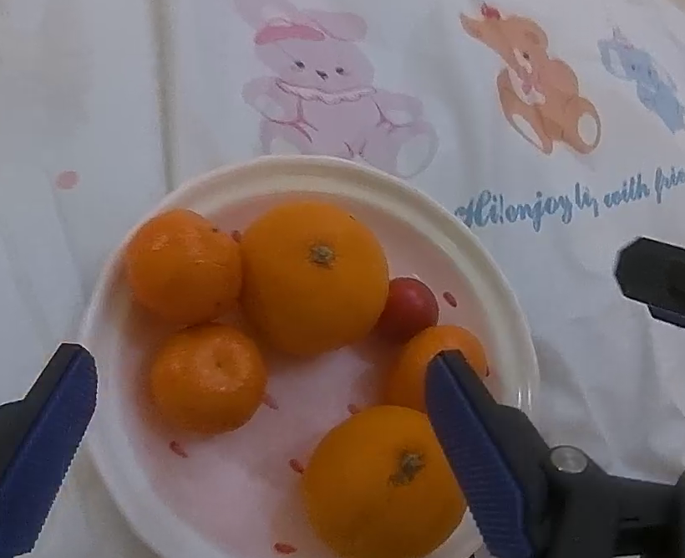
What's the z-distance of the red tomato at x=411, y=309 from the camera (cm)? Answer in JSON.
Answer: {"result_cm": 22.2}
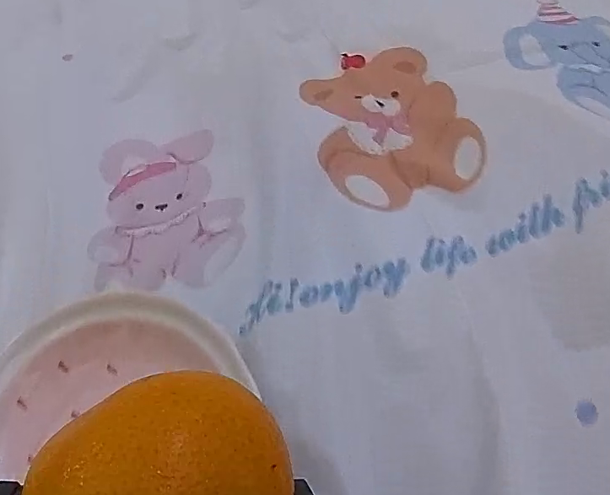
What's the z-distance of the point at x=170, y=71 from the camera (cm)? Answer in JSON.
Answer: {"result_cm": 42.5}
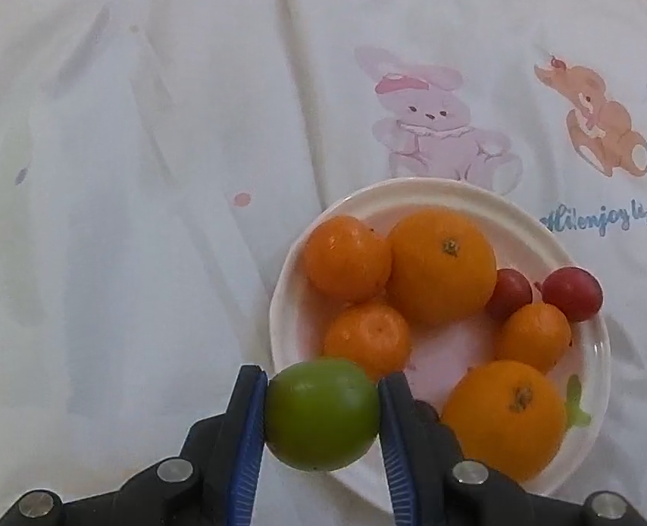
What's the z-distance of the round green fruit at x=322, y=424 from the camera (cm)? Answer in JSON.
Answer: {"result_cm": 10.5}
